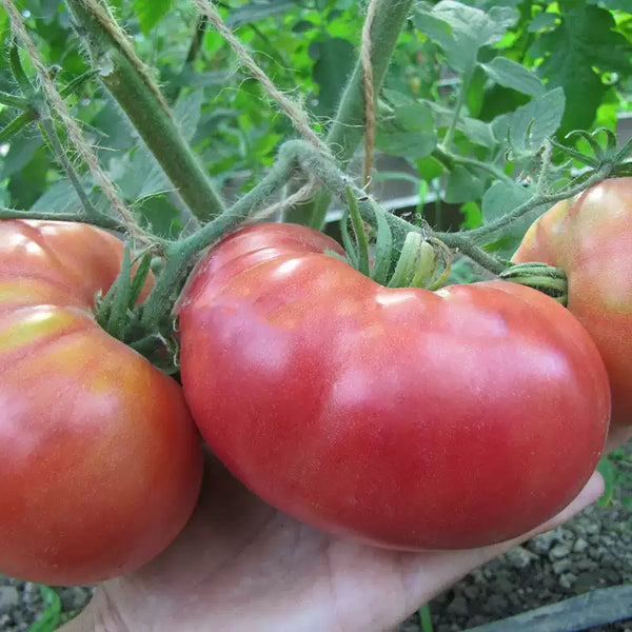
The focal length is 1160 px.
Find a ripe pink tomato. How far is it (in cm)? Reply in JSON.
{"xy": [388, 394], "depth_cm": 30.1}
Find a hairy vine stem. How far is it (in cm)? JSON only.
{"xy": [537, 202], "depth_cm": 35.3}
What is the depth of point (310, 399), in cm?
30.8
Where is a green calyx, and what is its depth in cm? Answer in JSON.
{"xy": [131, 316], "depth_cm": 36.3}
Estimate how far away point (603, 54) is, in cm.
53.0
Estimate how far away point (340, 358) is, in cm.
30.7
